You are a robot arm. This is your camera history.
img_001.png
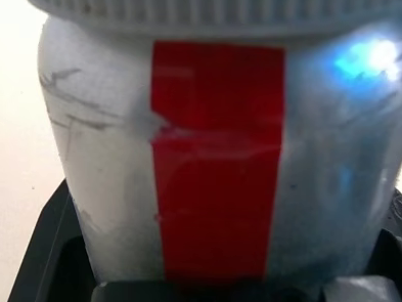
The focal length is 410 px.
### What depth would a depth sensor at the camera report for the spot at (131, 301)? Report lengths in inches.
It's roughly 2.5 inches from the lens.

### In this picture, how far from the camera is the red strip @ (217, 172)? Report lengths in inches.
About 2.2 inches from the camera.

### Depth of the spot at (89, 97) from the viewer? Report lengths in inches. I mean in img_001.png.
Roughly 2.2 inches.

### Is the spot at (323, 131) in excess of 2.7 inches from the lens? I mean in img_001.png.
No.

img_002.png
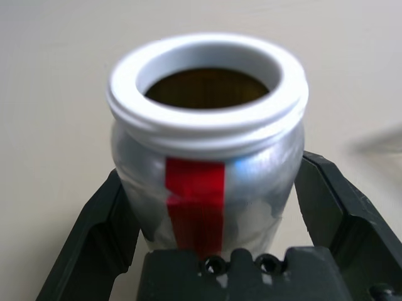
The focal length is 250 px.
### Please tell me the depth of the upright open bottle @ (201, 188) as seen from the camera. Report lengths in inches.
I'd say 2.6 inches.

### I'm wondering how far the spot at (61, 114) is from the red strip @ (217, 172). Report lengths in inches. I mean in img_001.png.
Approximately 1.0 inches.

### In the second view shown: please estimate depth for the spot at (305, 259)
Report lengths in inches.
I'd estimate 2.4 inches.

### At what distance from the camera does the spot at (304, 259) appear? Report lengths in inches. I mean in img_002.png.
2.4 inches or so.

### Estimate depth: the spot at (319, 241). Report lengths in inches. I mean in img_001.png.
I'd estimate 2.6 inches.

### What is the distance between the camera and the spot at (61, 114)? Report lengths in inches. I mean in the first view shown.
2.4 inches from the camera.

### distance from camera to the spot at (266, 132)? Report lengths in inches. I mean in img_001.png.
It's about 2.1 inches away.

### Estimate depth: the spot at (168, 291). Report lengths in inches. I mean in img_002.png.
Around 2.2 inches.

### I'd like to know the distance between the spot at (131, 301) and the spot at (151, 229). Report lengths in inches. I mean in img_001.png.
roughly 0.4 inches

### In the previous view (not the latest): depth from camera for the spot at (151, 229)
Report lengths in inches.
I'd estimate 2.5 inches.

